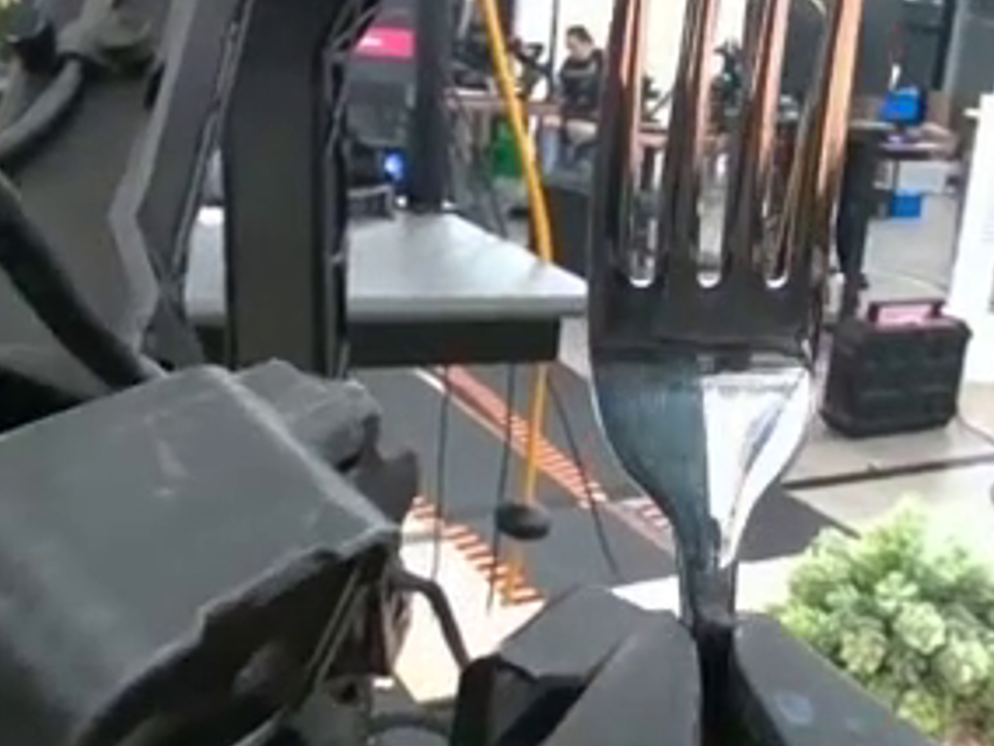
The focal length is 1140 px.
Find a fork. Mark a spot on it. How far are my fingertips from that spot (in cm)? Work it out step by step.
Where the fingertips would meet: at (712, 659), depth ≈ 10.9 cm
Fork: at (701, 320), depth ≈ 11.0 cm
Ahead = object depth − fingertip depth = 11.0 − 10.9 = 0.1 cm
Right of the fingertips ≈ -0.1 cm
Down from the fingertips ≈ -3.2 cm
Total distance = √(ahead² + right² + down²) = √(0.1² + (-0.1)² + (-3.2)²) = 3.2 cm
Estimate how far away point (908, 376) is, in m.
3.941
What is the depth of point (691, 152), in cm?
10.8
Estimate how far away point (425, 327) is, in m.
0.960
